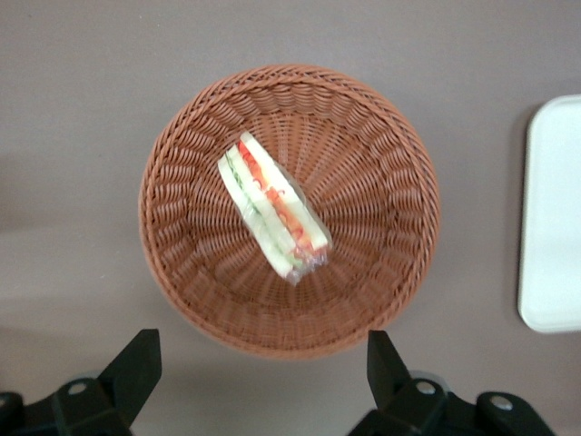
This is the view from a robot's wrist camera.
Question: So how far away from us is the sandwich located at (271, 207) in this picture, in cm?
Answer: about 29.5 cm

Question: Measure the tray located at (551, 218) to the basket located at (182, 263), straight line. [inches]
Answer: about 16.3 in

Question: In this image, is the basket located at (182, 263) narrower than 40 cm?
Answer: yes

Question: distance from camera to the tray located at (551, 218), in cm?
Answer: about 39.6 cm

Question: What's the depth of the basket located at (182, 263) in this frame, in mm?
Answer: about 375 mm

